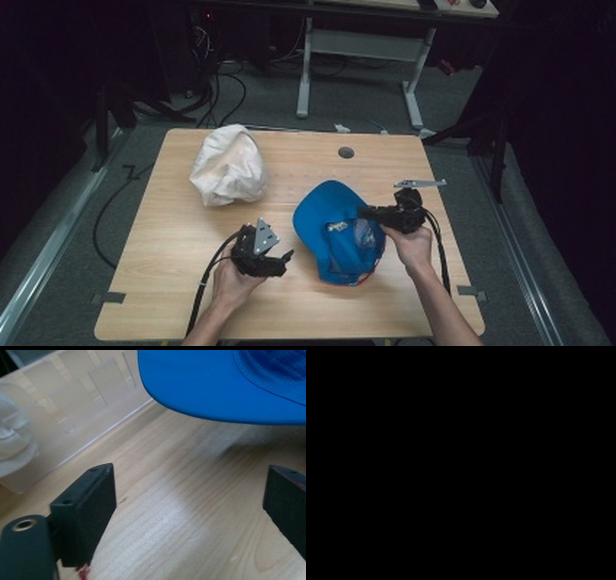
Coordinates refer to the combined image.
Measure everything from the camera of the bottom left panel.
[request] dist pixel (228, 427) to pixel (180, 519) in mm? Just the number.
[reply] 105
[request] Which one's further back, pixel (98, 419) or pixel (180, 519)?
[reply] pixel (98, 419)
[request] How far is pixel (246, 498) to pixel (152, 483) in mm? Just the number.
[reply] 79
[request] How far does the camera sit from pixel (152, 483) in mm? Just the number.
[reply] 185
